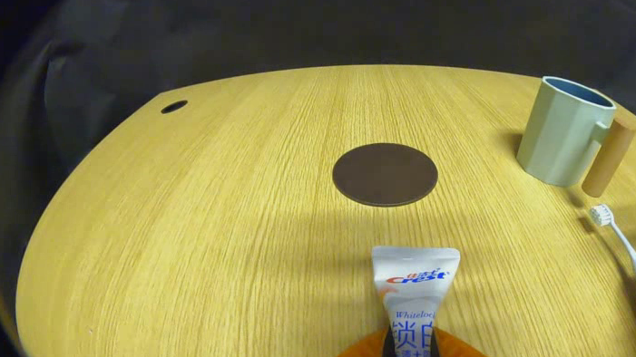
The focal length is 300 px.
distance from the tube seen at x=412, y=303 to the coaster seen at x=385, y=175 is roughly 0.137 m
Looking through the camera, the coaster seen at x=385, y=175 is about 0.239 m away.
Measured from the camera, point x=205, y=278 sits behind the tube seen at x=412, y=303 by 0.060 m.
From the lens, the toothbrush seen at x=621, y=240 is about 0.123 m away.
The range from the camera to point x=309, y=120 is 0.347 m.
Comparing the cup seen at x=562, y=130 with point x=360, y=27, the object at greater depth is point x=360, y=27.
